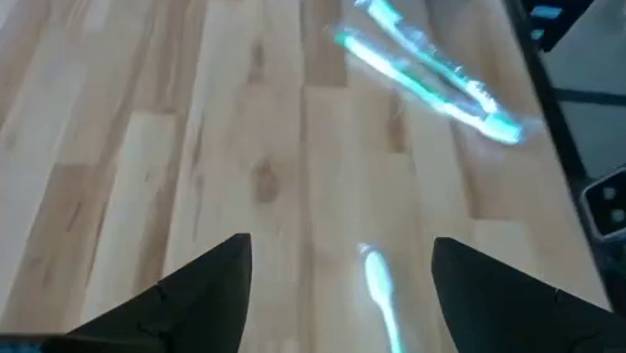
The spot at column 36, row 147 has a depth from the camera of 29 cm.
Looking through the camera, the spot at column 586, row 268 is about 30 cm away.
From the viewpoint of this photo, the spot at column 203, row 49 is 36 cm away.
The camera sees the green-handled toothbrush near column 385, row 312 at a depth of 26 cm.
